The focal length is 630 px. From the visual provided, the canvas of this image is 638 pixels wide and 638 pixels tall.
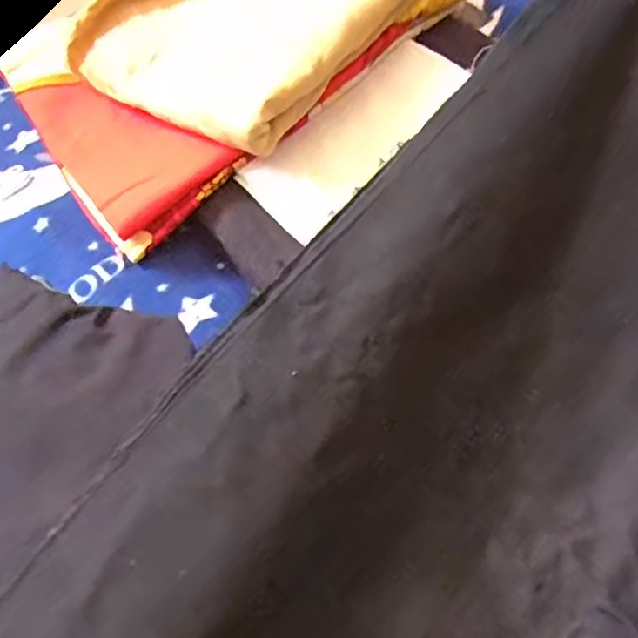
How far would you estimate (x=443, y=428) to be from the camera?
1.139 ft

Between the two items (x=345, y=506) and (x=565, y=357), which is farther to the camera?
(x=565, y=357)

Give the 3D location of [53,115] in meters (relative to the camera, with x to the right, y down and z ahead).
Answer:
(-0.233, -0.179, 0.546)

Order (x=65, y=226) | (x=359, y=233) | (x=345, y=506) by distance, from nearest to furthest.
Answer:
(x=345, y=506) < (x=359, y=233) < (x=65, y=226)

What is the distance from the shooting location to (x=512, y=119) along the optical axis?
0.385 metres

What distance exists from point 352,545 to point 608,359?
183 mm

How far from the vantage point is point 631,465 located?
352 mm

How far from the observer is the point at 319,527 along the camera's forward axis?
326 mm

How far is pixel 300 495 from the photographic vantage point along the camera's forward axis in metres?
0.323

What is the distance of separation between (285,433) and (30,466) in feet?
0.450

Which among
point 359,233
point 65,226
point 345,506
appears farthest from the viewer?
point 65,226

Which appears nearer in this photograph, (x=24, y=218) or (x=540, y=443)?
(x=540, y=443)

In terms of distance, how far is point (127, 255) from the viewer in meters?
0.487

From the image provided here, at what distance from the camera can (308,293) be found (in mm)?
352

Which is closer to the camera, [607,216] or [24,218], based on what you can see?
[607,216]

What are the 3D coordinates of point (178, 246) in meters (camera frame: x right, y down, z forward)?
(-0.110, -0.058, 0.497)

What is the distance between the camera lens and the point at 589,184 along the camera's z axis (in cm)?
39.6

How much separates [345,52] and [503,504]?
320 mm

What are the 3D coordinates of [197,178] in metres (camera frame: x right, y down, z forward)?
(-0.093, -0.108, 0.478)

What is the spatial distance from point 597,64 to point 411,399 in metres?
0.248

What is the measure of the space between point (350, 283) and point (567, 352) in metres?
0.135

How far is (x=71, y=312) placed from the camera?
0.374 m

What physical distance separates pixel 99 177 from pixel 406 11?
11.01 inches
